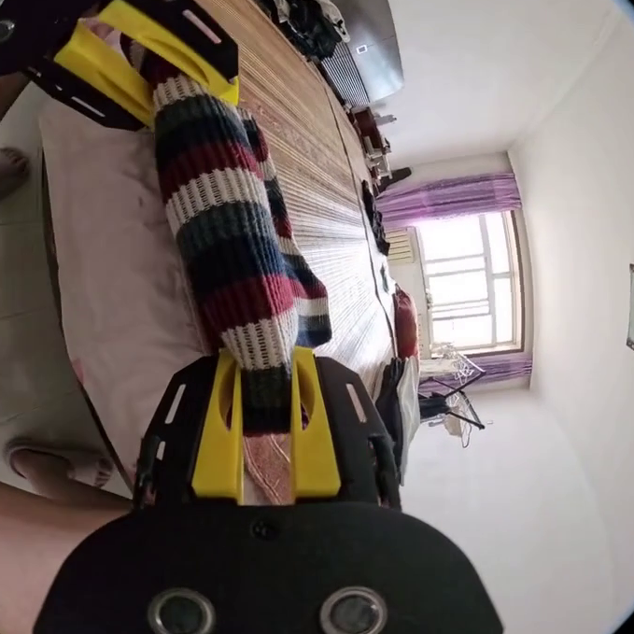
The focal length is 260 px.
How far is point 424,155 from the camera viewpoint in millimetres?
4313

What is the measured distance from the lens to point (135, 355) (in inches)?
11.09

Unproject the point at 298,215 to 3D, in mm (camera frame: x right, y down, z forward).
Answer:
(-43, -265, 664)

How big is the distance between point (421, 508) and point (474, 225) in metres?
5.227

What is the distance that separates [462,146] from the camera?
3959 millimetres

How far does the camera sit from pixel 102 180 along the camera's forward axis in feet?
0.804

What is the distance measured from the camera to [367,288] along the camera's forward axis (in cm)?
139.4

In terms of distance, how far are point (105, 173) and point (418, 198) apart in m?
5.668

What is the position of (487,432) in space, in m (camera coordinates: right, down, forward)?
(3.110, 1.988, 3.993)

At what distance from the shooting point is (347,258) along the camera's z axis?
3.561ft

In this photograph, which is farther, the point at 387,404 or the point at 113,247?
the point at 387,404

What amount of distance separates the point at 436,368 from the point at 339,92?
161.35 inches

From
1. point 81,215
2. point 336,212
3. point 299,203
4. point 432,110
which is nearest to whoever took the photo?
point 81,215

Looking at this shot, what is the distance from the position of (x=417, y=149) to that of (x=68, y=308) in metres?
5.281

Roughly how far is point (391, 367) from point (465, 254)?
510.7cm

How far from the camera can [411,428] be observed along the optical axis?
1157 millimetres

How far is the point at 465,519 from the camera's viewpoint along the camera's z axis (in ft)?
8.717

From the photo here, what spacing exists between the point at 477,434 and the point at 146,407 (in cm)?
523.6

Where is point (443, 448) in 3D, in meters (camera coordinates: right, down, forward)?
(2.207, 2.173, 3.971)

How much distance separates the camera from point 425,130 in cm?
335.8

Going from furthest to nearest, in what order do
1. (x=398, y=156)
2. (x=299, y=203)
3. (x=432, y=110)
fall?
(x=398, y=156) > (x=432, y=110) > (x=299, y=203)

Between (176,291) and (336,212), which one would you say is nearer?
(176,291)

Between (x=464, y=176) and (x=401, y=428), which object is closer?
(x=401, y=428)
